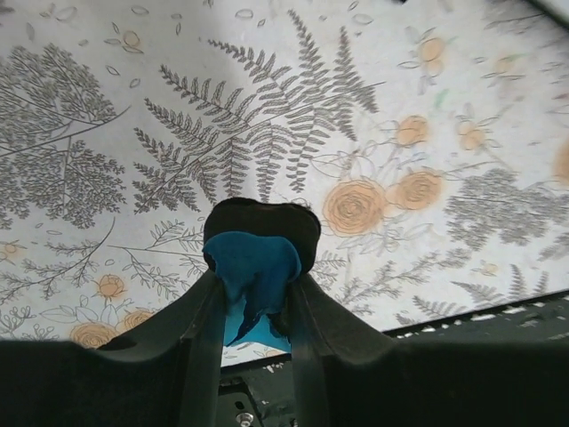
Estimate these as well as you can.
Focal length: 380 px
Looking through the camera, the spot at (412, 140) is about 22.8 cm away.
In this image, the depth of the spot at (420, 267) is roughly 27.3 cm.
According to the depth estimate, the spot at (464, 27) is 20.1 cm from the camera.
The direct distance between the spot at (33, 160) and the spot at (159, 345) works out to 19.6 cm.
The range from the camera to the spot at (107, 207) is 23.0 cm.
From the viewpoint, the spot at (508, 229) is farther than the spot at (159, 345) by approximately 19.5 cm.
